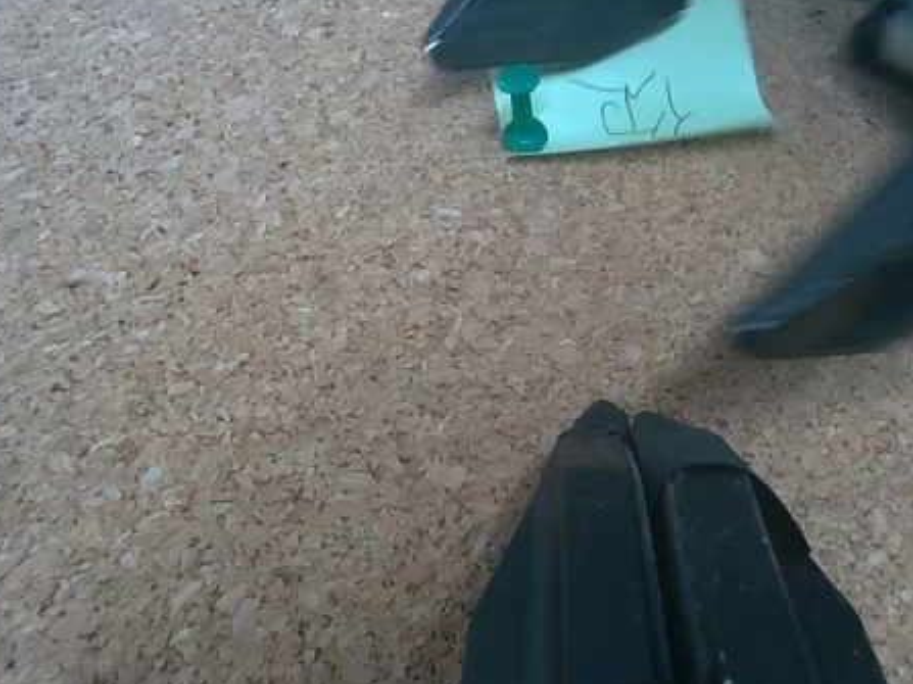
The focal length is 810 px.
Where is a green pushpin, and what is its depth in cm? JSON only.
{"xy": [525, 135], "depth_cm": 13.5}
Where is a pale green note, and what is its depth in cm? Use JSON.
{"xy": [679, 84], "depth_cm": 14.5}
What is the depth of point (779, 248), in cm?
13.3
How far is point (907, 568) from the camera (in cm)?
10.5
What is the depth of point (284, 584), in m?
0.092
